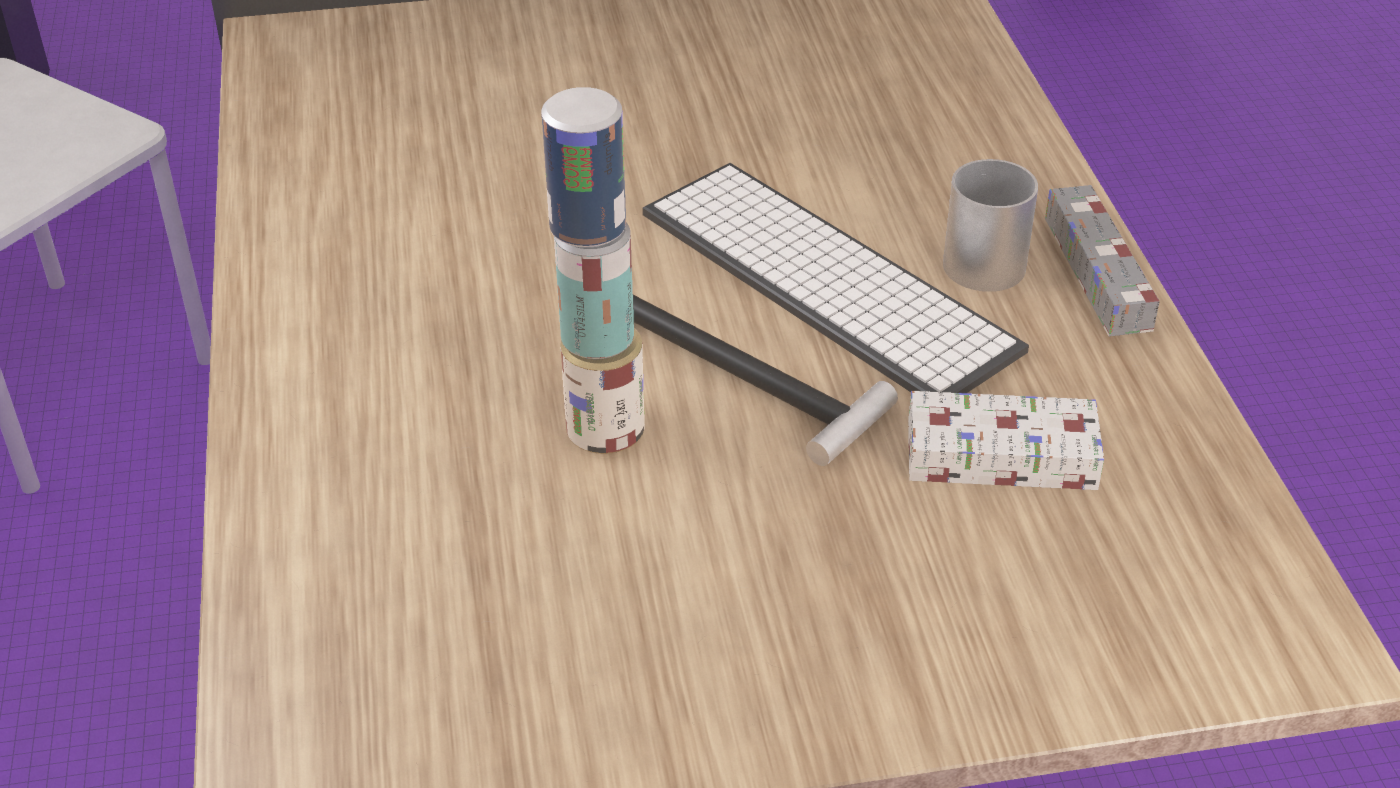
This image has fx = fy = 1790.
| the box at (1004, 440) distance to camera (meters) | 1.62 |
| point-to-point distance the keyboard at (836, 283)–the can at (604, 399) (meters) | 0.33 |
| the can at (604, 399) depth estimate (meters) | 1.62 |
| the spot at (745, 15) observed depth (meters) | 2.28 |
| depth to the keyboard at (836, 283) (meters) | 1.84 |
| depth of the spot at (682, 232) (meters) | 1.91 |
